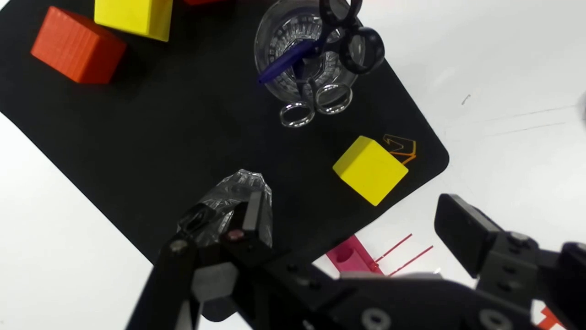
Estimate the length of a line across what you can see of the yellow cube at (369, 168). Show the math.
Real span ≈ 4.9 cm
Edge pixels: (353, 188), (386, 150)
Span in pixels = √((386 - 353)² + (188 - 150)²) = 50 px
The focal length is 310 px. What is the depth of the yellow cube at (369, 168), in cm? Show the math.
Depth = focal length · real span / span in pixels = 310 · 4.9 / 50 = 30.4 cm
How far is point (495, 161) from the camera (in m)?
0.361
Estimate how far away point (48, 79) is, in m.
0.346
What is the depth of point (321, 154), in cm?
36.1
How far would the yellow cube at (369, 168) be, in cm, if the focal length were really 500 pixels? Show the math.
Depth = focal length · real span / span in pixels = 500 · 4.9 / 50 = 49.0 cm
